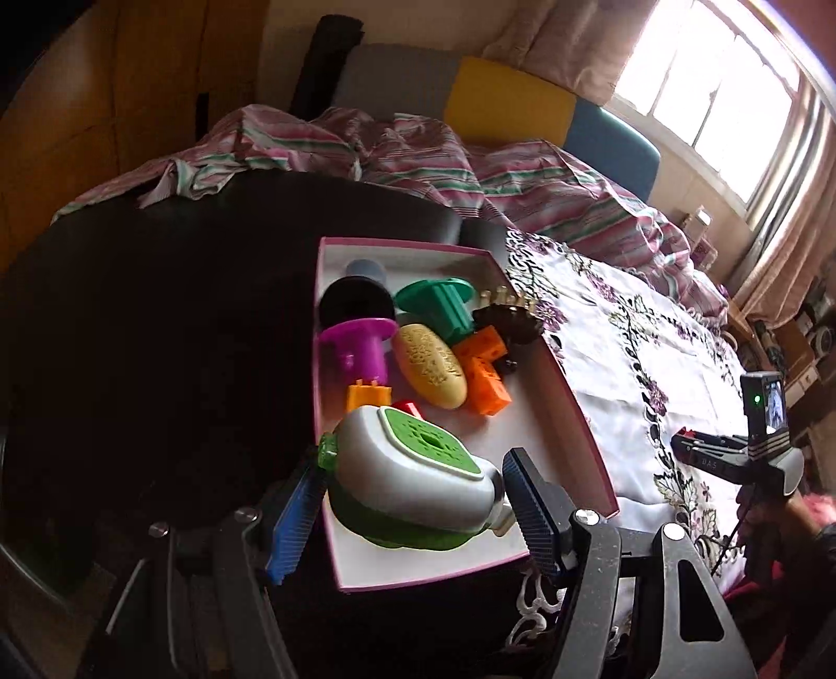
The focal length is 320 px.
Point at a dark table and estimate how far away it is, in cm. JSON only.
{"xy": [157, 340], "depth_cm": 21.6}
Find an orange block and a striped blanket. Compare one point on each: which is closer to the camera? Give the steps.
Orange block: at (484, 366), depth ≈ 23.8 cm
Striped blanket: at (418, 157), depth ≈ 60.3 cm
Comparison: 23.8 < 60.3
Answer: orange block
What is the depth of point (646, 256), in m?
0.559
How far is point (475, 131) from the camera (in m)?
0.771
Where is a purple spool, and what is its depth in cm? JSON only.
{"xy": [358, 348], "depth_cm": 20.9}
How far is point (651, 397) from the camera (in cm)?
32.5
